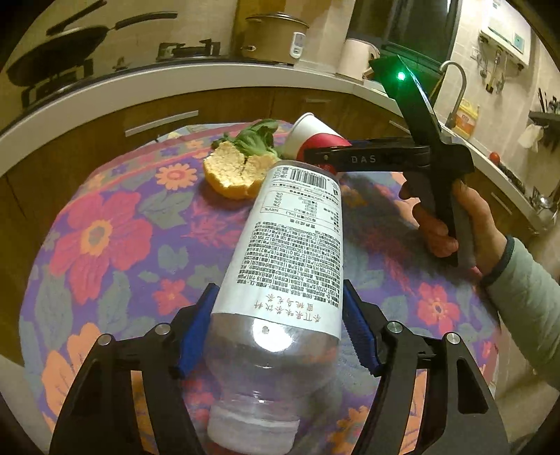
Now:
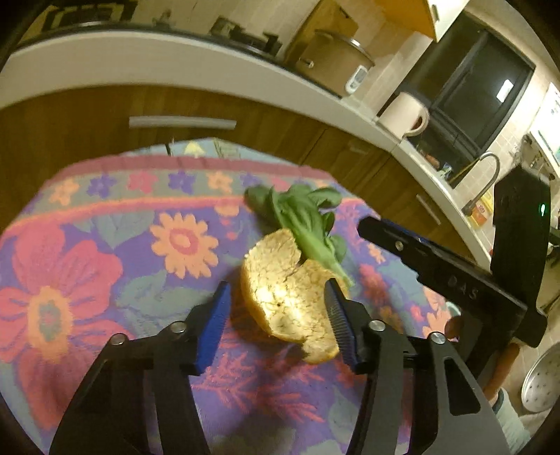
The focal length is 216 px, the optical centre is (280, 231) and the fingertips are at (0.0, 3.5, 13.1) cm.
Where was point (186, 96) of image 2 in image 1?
[156, 105]
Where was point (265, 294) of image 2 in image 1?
[228, 184]
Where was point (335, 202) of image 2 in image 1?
[270, 126]
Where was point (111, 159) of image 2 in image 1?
[121, 157]
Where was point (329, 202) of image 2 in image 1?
[265, 127]
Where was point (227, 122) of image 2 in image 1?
[192, 112]
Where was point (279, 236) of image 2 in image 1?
[223, 147]
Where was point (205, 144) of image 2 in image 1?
[180, 130]
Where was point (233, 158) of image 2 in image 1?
[202, 130]
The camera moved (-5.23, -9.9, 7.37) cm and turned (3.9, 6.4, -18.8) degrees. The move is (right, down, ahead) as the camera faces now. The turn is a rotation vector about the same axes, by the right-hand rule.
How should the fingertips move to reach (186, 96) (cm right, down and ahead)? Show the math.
In image 1: (156, 105)
Lens distortion: too large to triangulate
Estimated depth ~ 19.1 cm
Right of the camera ~ -10.6 cm
Down from the camera ~ -15.3 cm
From the fingertips = (right, down, depth) - fingertips = (-10.6, -15.3, 19.1) - (0.0, 3.5, 13.1) = (-10.6, -18.8, 6.0) cm
Is that point where the fingertips would close? no
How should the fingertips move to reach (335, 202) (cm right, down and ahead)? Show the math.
In image 1: (270, 126)
Lens distortion: too large to triangulate
Estimated depth ~ 20.9 cm
Right of the camera ~ 5.5 cm
Down from the camera ~ -3.0 cm
From the fingertips = (right, down, depth) - fingertips = (5.5, -3.0, 20.9) - (0.0, 3.5, 13.1) = (5.5, -6.5, 7.8) cm
Is that point where the fingertips would close? no
